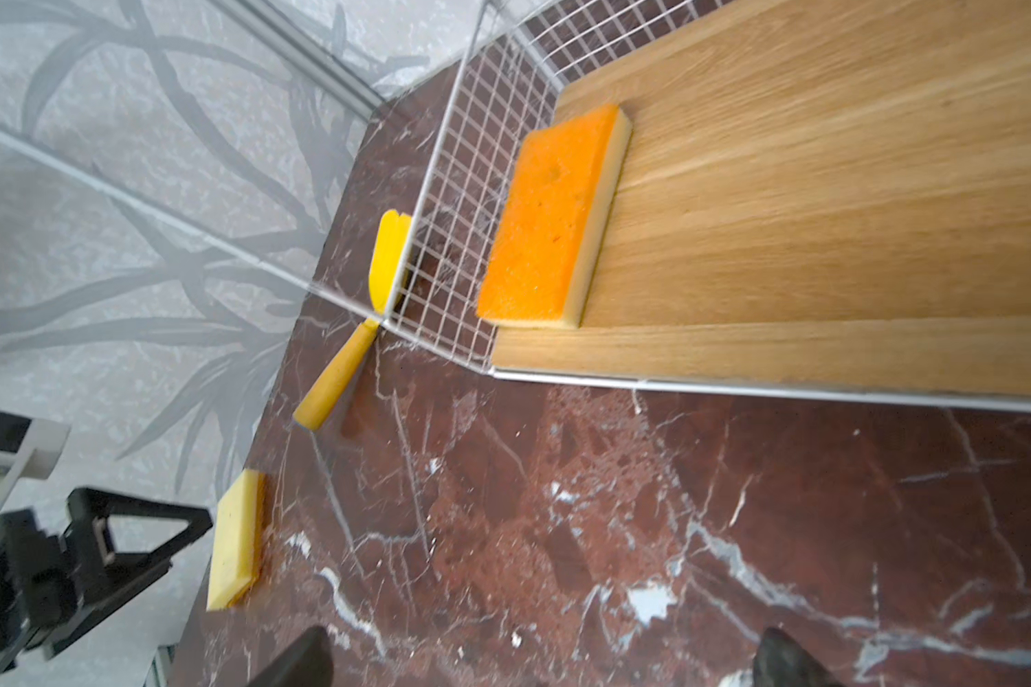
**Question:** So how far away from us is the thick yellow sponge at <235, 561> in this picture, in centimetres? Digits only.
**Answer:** 44.9

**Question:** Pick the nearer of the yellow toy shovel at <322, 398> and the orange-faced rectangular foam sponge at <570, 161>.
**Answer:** orange-faced rectangular foam sponge

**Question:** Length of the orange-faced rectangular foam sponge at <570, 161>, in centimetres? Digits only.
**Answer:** 11.8

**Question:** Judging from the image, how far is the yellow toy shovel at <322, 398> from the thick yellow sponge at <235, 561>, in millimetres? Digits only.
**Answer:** 182

